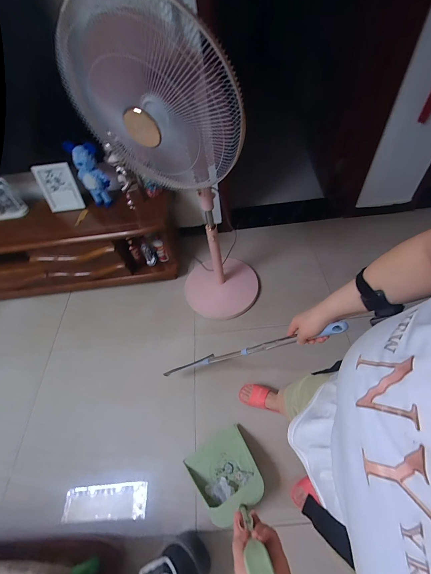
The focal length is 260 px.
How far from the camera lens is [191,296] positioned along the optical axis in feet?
5.127

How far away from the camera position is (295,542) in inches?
35.74

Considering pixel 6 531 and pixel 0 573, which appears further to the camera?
pixel 6 531

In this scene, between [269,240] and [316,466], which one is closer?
[316,466]

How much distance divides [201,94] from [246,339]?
1.140 metres

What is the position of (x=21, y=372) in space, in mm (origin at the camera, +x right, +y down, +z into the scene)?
(-1096, 484, 1549)

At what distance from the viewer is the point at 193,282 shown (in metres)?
1.597

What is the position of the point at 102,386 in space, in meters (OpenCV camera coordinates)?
(-0.593, 0.526, 1.425)

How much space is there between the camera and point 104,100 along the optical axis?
30.54 inches

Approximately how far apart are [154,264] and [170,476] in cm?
112.4

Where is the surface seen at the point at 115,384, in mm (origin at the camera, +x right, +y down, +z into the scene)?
(-531, 524, 1444)

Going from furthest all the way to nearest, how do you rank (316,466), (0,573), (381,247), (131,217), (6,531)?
(381,247), (131,217), (6,531), (0,573), (316,466)

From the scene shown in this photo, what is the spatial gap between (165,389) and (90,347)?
1.628ft

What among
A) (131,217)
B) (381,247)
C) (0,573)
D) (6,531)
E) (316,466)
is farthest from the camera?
(381,247)

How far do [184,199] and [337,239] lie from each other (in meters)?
1.122

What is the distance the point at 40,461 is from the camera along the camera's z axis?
120.5 centimetres

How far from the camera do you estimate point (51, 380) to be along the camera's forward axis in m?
1.371

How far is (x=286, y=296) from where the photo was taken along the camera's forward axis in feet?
5.001

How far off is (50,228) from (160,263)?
0.674m

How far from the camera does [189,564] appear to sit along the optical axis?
29.67 inches

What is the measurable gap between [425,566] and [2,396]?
183.9cm

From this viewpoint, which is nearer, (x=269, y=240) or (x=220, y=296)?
(x=220, y=296)

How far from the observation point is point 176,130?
78.8cm
